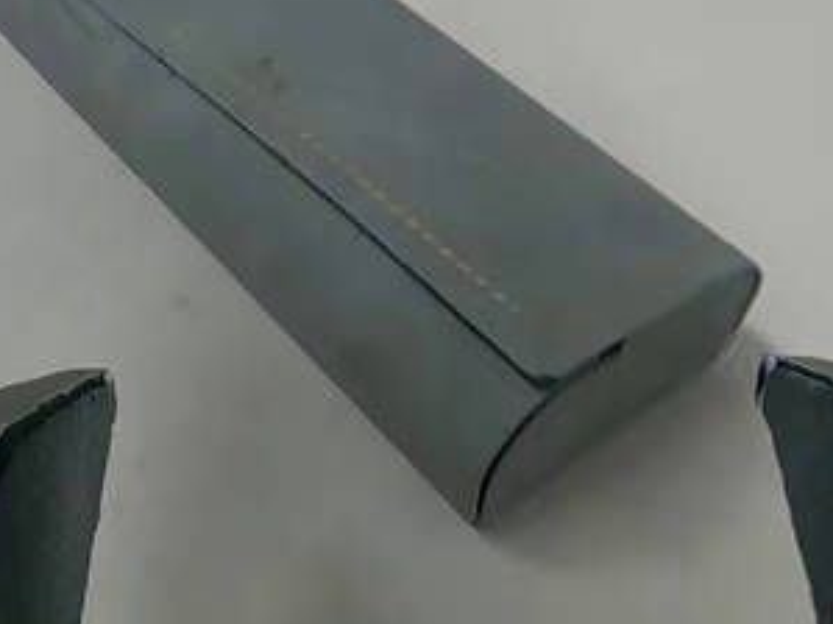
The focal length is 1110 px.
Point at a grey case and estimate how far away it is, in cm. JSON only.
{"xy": [486, 282], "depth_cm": 13.6}
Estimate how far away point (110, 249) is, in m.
0.177
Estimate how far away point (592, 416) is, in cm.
14.3
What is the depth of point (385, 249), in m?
0.140
